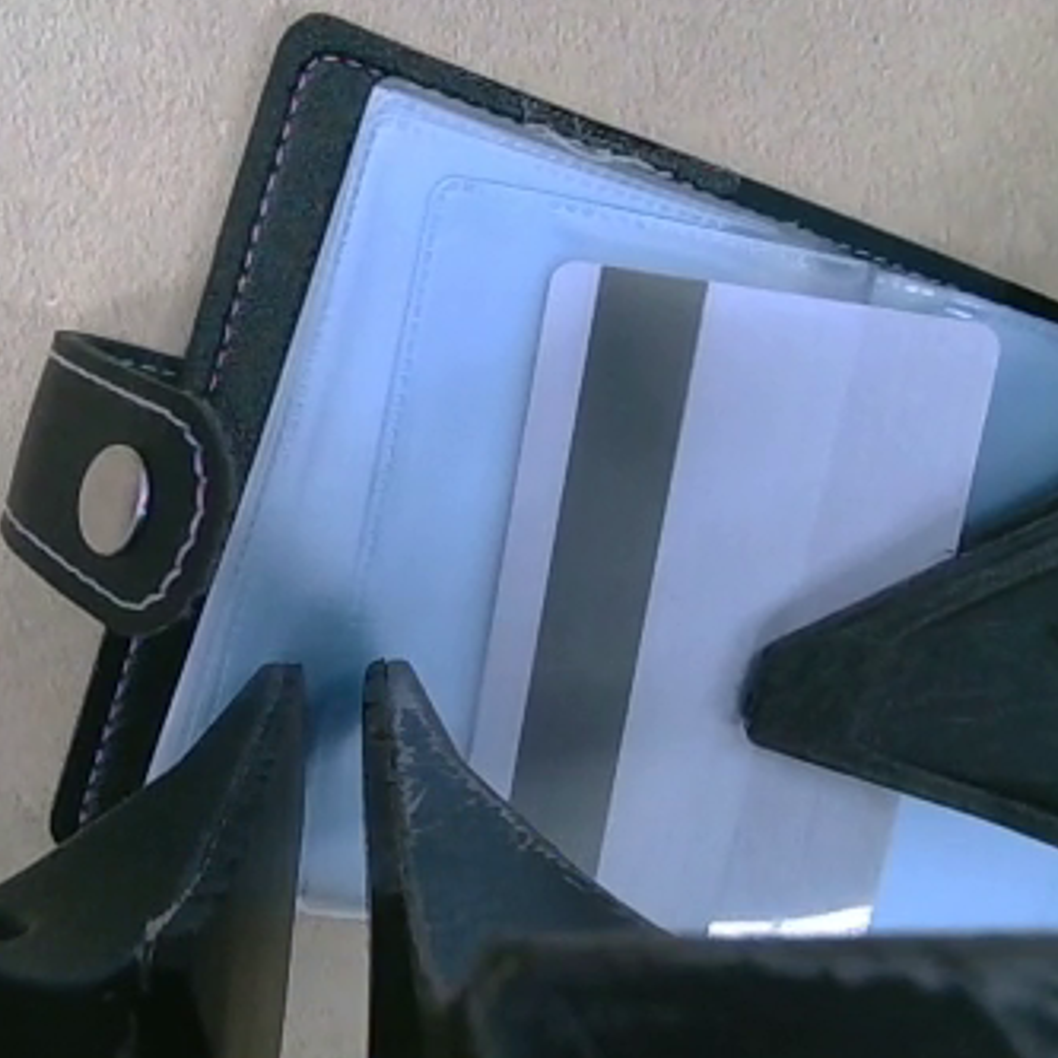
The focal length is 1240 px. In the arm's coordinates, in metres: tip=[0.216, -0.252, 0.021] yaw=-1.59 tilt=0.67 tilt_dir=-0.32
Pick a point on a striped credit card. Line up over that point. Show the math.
Striped credit card: pixel (741, 455)
Spot straight below the gripper: (318, 663)
Error right in the picture: about 0.054 m
Error up in the picture: about 0.026 m
Picture right, in the arm's axes = (cos(yaw), sin(yaw)) = (cos(-1.59), sin(-1.59)) = (-0.019, -1.000)
Picture up, in the arm's axes = (-sin(yaw), cos(yaw)) = (1.000, -0.019)
Move = error right * picture right + error up * picture up = 0.054 * (-0.019, -1.000) + 0.026 * (1.000, -0.019) = (0.025, -0.054) m
Target = tip + move = (0.216, -0.252) + (0.025, -0.054) = (0.241, -0.306) m
Length of the move = sqrt(0.025^2 + (-0.054)^2) = 0.060 m
Lined up before moving (within 0.02 m)? 0.060 >= 0.02, so no
